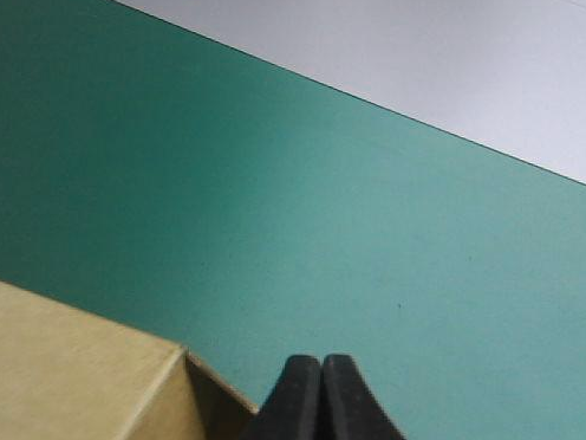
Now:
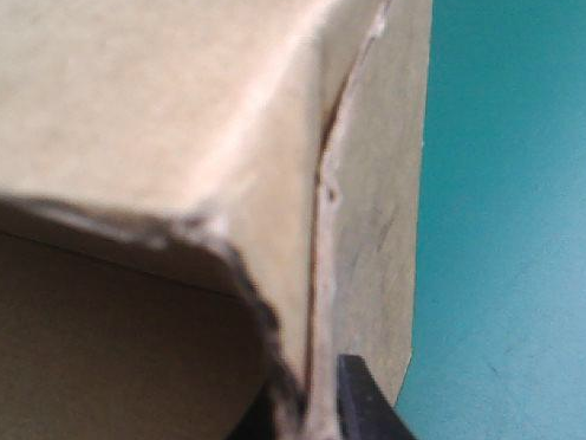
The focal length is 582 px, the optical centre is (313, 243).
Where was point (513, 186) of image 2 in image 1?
[193, 271]
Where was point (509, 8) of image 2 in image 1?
[190, 135]
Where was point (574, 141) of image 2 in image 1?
[228, 237]
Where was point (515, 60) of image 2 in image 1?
[194, 178]
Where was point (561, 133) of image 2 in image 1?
[221, 232]
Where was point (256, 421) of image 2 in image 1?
on the gripper
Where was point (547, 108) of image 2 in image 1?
[213, 214]
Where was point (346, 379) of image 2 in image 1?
on the gripper
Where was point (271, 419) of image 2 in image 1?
on the gripper
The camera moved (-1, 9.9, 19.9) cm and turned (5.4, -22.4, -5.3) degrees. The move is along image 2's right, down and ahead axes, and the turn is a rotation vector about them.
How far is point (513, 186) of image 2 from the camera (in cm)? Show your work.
Match in image 1: (193, 271)
Lens distortion: small
Corrected for the turn = (193, 271) rotated by (-5.4, 22.4, 5.3) degrees = (419, 326)
Parallax in y = 326 - 186 = 140 px
Pixels from centre = 326 - 243 = 83 px
Depth = (focal length * move down - pixels from centre * move ahead) / parallax = (582 * 9.9 - 83 * 19.9) / 140 = (5761.8 - 1651.7) / 140 = 4110.1 / 140 = 29.4 cm
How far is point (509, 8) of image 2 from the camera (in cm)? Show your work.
Match in image 1: (190, 135)
Lens distortion: small
Corrected for the turn = (190, 135) rotated by (-5.4, 22.4, 5.3) degrees = (428, 192)
Parallax in y = 192 - 8 = 184 px
Pixels from centre = 192 - 243 = -51 px
Depth = (focal length * move down - pixels from centre * move ahead) / parallax = (582 * 9.9 - (-51) * 19.9) / 184 = (5761.8 - (-1014.9)) / 184 = 6776.7 / 184 = 36.8 cm
